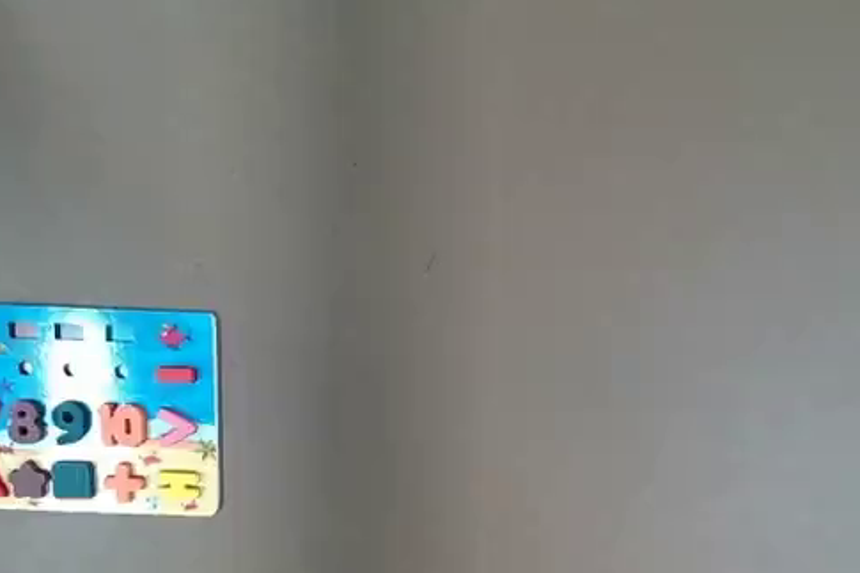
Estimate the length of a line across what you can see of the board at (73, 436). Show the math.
True size ~ 17.8 cm
Opposite edges: (71, 510), (78, 307)
Size in the image = sqrt((78 - 71)**2 + (510 - 307)**2) = 203 px
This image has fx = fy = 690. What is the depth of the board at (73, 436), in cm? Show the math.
Distance = focal length * true size / size in the image = 690 * 17.8 / 203 = 60.5 cm
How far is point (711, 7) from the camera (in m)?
0.549
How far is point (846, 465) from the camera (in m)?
0.594
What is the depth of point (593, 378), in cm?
58.8
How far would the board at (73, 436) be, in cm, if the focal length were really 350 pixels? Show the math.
Distance = focal length * true size / size in the image = 350 * 17.8 / 203 = 30.7 cm
